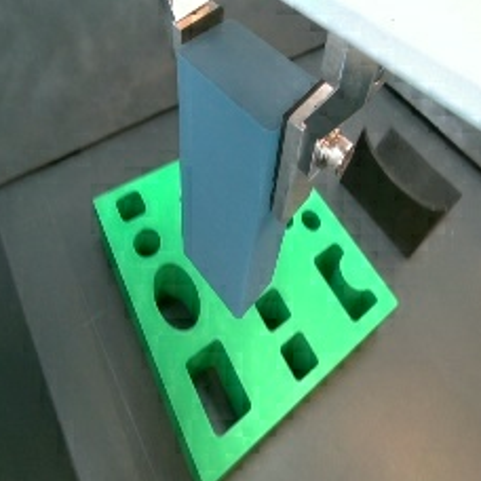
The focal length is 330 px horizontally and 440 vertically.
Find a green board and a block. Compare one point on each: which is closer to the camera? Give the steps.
Green board: at (224, 380), depth ~ 30.8 cm
Block: at (235, 91), depth ~ 12.2 cm
Compare the depths: 12.2 < 30.8
Answer: block
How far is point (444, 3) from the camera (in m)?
0.061
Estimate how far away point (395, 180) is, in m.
0.410
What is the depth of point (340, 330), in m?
0.309
